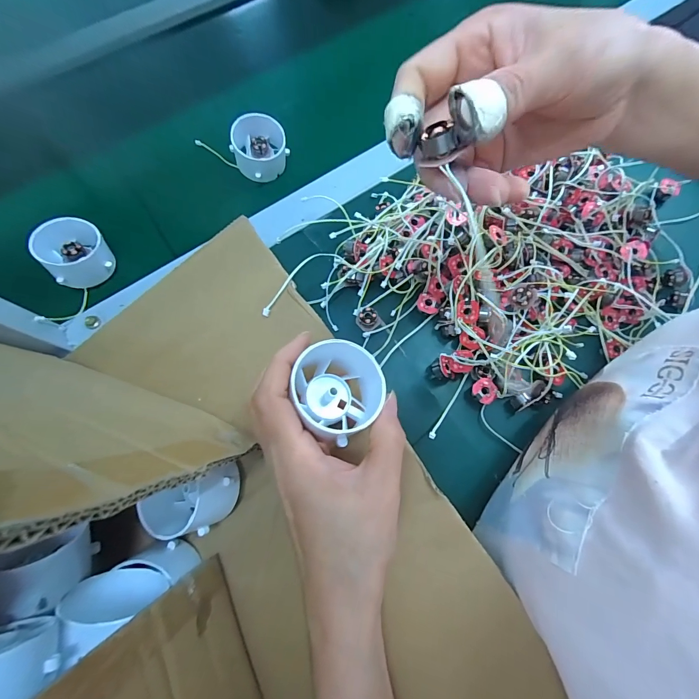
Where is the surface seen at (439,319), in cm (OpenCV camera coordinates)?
(8.0, -2.7, 31.3)

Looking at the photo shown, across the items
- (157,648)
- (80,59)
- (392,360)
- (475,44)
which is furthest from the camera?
(80,59)

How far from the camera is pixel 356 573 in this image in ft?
0.529

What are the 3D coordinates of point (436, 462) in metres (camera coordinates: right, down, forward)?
(0.069, 0.090, 0.284)

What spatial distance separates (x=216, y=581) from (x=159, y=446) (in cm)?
12.6

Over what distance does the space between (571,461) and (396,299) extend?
7.03 inches

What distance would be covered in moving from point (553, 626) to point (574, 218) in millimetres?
324

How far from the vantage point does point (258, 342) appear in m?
0.255

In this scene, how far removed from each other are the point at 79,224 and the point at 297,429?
296mm

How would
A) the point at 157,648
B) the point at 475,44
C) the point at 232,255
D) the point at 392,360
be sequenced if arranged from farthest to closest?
the point at 392,360 → the point at 232,255 → the point at 157,648 → the point at 475,44

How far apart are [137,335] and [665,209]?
512mm

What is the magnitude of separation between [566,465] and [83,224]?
0.413 m

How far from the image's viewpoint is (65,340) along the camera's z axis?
0.299 metres

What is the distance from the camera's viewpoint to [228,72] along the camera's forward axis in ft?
1.424

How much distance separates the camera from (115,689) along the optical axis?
140mm

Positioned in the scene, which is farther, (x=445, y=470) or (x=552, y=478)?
(x=445, y=470)

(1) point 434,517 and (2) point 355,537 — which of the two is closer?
(2) point 355,537

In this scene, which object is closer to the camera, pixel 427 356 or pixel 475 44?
pixel 475 44

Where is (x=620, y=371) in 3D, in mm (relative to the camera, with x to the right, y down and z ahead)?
(172, 14, 222)

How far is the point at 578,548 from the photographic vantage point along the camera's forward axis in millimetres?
159

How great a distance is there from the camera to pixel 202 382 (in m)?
0.262

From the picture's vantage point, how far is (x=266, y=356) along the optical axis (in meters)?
0.250

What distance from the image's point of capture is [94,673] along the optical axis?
13.5 centimetres
